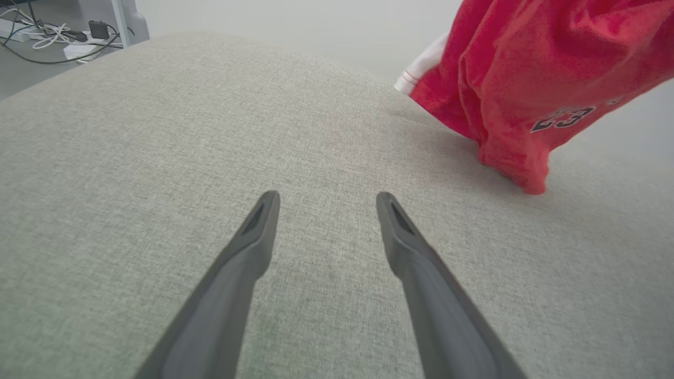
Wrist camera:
Prompt: How far from the camera would you say pixel column 565, row 349 is?
(1) 5.0 cm
(2) 13.6 cm
(3) 22.4 cm
(4) 8.2 cm
Response: 2

Prompt: camera to pixel column 160, row 57 distance pls
(1) 17.2 cm
(2) 28.8 cm
(3) 48.2 cm
Response: 2

Prompt: What is the depth value of pixel column 496, row 230?
(1) 18.3 cm
(2) 32.4 cm
Response: 1

Prompt: Work out how far pixel column 176, row 69 is from the camera's viewpoint.
(1) 26.8 cm
(2) 46.5 cm
Response: 1

Prompt: what is distance between pixel column 507, row 21 and pixel column 496, row 230
(1) 6.5 cm
(2) 13.6 cm
Response: 2

Prompt: Pixel column 136, row 163 is how far from the camera?
(1) 32.0 cm
(2) 61.4 cm
(3) 8.7 cm
(4) 16.7 cm
Response: 4

Prompt: Given pixel column 507, row 21 and pixel column 616, row 253, return the one closer to the camera.
(1) pixel column 616, row 253
(2) pixel column 507, row 21
Response: 2

